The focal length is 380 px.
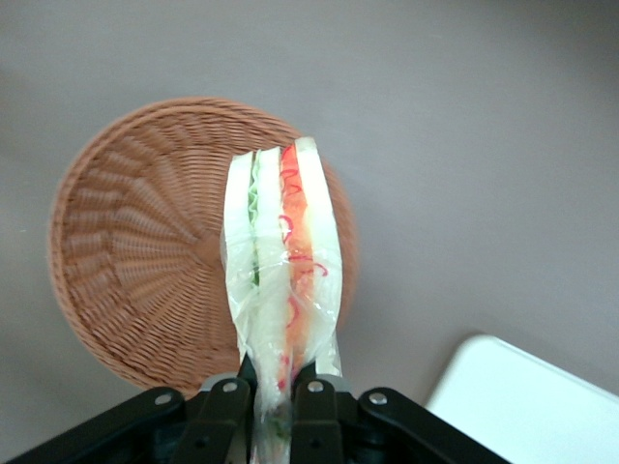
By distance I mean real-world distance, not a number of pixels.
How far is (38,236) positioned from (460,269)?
46.4 cm

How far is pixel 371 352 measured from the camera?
0.422m

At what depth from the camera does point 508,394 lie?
42.6 cm

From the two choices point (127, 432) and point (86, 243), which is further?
point (86, 243)

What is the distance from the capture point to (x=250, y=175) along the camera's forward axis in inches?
6.90

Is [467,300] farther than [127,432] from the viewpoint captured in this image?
Yes

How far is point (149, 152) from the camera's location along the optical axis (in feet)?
1.225

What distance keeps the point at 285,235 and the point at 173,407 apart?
74 mm

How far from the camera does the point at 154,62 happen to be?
0.387 meters

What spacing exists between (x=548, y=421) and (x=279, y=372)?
0.447 meters

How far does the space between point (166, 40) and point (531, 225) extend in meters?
0.434

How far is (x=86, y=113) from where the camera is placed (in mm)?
392

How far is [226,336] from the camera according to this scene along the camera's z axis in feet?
1.320

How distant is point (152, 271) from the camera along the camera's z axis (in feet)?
1.305

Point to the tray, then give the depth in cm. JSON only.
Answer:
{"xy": [527, 400], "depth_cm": 42.7}

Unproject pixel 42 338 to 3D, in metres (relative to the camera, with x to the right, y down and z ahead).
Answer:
(-0.304, 0.114, 0.419)

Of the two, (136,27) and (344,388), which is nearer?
(344,388)

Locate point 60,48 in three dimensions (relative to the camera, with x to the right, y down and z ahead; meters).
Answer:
(-0.260, -0.194, 0.385)
